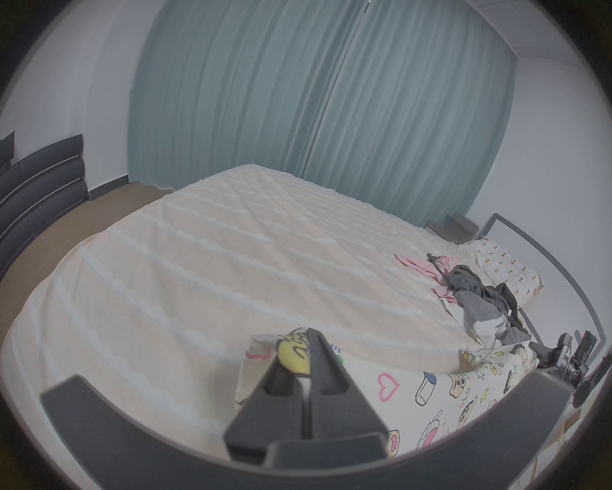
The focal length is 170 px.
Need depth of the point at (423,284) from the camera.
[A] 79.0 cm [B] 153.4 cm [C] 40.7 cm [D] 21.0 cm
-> C
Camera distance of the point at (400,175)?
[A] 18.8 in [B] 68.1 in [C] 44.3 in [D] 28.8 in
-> C
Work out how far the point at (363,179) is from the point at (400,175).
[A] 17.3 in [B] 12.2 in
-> B
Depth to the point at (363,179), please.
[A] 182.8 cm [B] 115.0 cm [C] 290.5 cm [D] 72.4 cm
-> B
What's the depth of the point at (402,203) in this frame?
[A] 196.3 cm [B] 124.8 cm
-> B
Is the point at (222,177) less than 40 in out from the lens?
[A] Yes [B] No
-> A
